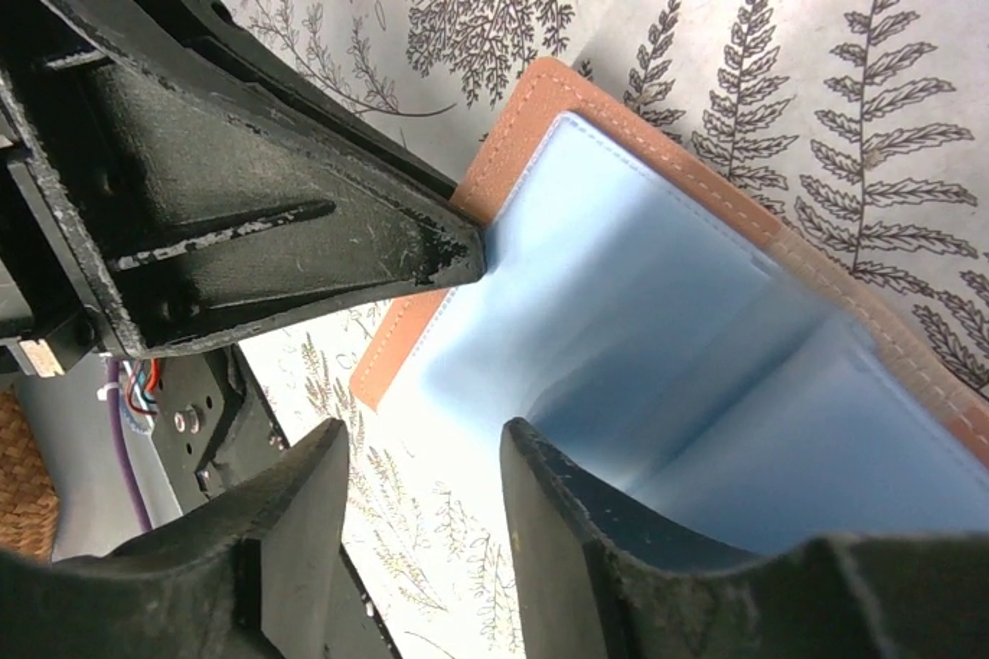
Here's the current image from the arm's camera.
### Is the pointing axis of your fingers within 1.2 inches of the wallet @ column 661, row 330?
no

